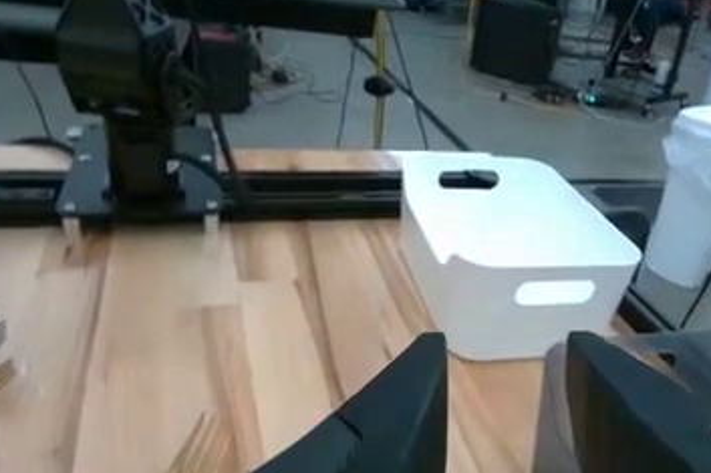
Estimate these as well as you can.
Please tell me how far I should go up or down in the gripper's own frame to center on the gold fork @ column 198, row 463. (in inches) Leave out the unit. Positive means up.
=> -6.8
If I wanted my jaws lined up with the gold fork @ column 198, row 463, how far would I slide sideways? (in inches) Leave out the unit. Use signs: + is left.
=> +5.7
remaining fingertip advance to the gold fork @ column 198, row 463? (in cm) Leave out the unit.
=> 18.1
